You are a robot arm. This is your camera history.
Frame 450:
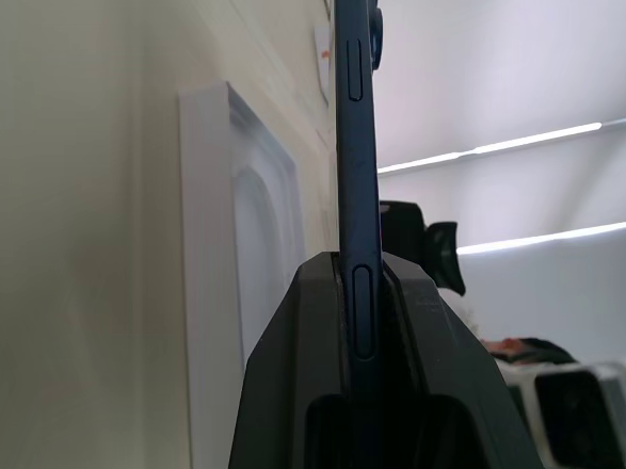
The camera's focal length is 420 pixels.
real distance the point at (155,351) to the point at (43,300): 4 cm.
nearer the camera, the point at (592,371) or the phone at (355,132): The phone at (355,132).
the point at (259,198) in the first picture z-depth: 24 cm.
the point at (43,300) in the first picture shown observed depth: 10 cm.
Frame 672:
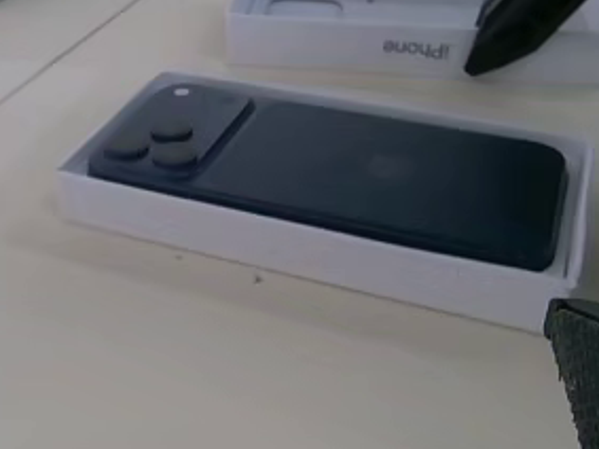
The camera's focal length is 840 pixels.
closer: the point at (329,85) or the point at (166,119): The point at (166,119).
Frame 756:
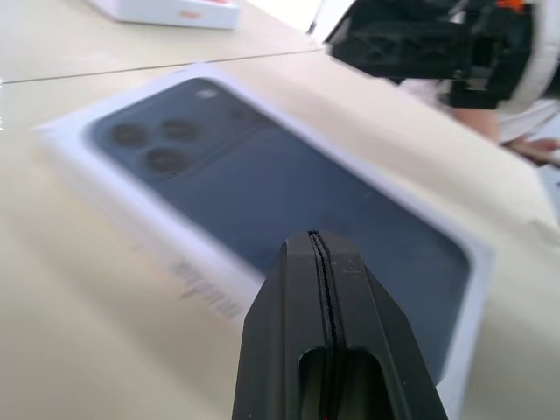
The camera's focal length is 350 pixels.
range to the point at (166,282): 13 cm.
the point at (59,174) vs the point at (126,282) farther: The point at (59,174).
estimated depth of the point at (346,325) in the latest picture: 6 cm.
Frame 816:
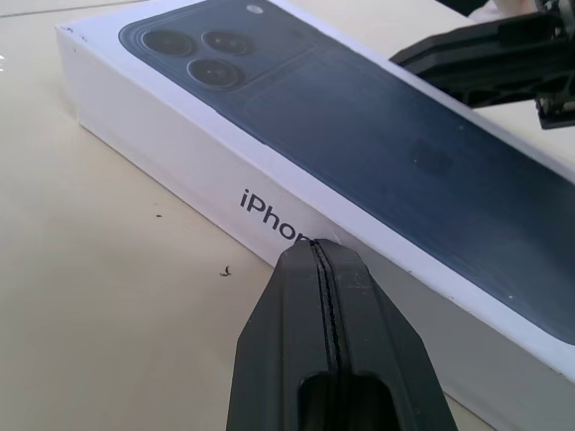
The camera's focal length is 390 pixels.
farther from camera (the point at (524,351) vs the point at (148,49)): The point at (148,49).
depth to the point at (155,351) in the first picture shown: 13 cm.
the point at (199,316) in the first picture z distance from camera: 16 cm.
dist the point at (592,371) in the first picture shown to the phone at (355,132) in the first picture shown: 16 cm.
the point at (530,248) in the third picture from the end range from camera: 26 cm.
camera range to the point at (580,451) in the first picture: 17 cm.
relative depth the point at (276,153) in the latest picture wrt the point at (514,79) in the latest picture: -5 cm.
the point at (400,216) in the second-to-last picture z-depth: 16 cm.
